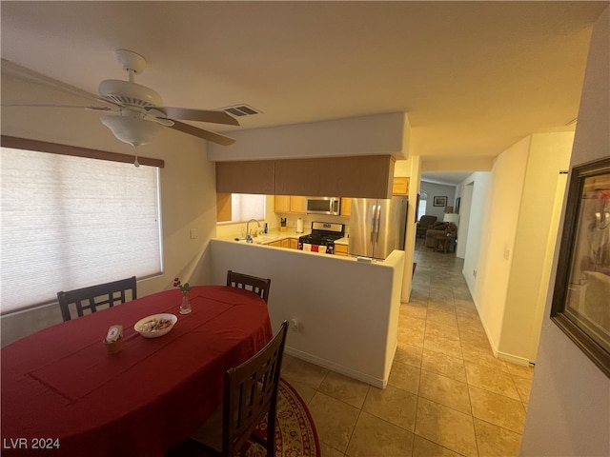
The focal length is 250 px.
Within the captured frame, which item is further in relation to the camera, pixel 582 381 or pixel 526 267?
pixel 526 267

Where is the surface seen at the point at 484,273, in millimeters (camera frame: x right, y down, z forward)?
(2717, 685, 3756)

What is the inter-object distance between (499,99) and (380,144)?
85 cm

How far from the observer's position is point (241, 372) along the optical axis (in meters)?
1.08

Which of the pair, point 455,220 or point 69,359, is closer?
point 69,359

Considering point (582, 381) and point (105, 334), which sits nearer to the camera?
point (582, 381)

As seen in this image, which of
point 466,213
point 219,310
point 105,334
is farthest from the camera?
point 466,213

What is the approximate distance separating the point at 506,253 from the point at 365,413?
234cm

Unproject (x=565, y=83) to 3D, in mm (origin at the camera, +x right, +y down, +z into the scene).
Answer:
(1582, -882, 1508)

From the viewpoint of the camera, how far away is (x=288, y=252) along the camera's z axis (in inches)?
104

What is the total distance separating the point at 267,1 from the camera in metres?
0.96

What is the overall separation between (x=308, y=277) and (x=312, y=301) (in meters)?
0.25

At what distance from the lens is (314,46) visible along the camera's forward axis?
1.24 metres

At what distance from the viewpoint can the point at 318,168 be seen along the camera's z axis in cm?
262

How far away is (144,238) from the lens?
2.54m

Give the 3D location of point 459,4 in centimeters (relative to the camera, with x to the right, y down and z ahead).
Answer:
(58, -85, 94)

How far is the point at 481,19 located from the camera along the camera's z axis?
101 centimetres

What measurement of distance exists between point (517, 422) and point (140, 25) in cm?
354

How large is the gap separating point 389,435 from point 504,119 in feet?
8.92

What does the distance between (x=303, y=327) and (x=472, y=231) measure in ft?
15.1

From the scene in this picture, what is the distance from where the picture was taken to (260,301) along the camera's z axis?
203 cm

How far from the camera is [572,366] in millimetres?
1034

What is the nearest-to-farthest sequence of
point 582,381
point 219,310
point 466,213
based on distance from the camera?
point 582,381 → point 219,310 → point 466,213
